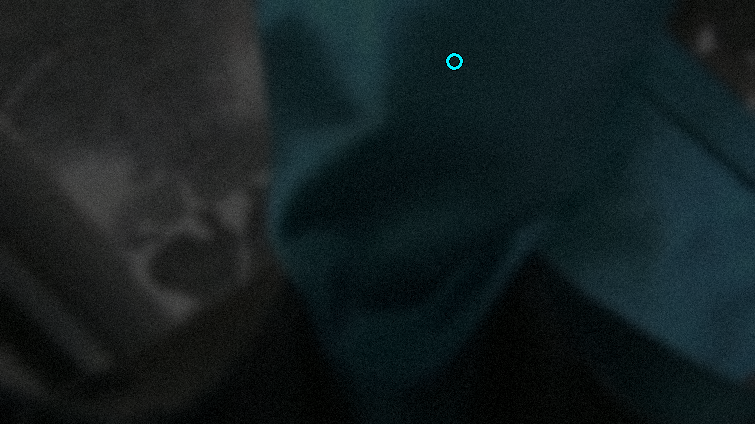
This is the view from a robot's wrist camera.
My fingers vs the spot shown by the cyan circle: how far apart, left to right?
Looks like 6 mm right.
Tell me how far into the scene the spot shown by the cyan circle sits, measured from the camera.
Approximately 99 mm.
